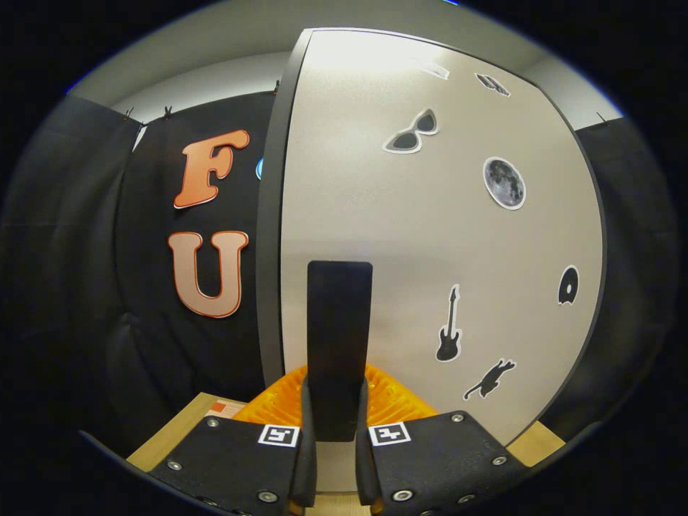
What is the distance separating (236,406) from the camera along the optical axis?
0.420 meters

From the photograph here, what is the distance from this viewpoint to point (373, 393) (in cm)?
9.9

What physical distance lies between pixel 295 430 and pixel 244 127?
898mm

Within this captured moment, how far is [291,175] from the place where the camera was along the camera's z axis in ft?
0.479

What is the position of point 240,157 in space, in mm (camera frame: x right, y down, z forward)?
(-323, -373, 633)

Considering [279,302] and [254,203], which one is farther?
[254,203]

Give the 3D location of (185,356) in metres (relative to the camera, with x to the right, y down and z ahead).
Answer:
(-0.566, 0.402, 0.629)

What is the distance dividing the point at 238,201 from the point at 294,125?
55.8 cm

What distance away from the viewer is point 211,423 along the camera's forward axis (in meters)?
0.054

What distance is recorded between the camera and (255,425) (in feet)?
0.198

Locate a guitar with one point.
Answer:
(449,326)

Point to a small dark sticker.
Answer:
(568, 285)

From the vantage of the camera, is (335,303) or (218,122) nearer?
(335,303)

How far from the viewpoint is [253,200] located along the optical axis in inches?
24.67

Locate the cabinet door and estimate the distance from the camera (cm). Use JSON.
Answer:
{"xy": [438, 236], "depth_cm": 14.7}

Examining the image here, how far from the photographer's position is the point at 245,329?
0.625m

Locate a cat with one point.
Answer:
(490, 380)

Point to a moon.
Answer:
(504, 183)

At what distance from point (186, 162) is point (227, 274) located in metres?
0.502

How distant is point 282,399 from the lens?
0.297 ft

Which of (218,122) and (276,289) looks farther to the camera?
(218,122)

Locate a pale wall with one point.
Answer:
(211, 82)

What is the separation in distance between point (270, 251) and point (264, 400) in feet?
0.335
